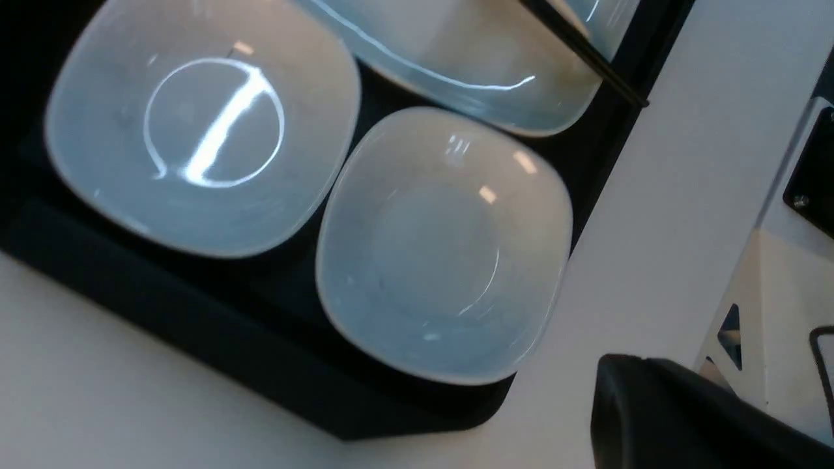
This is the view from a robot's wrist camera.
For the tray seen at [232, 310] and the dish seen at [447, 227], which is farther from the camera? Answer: I'd go with the dish.
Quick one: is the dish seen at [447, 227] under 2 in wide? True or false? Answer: false
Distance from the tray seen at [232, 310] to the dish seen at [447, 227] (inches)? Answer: Just about 4.6 in.
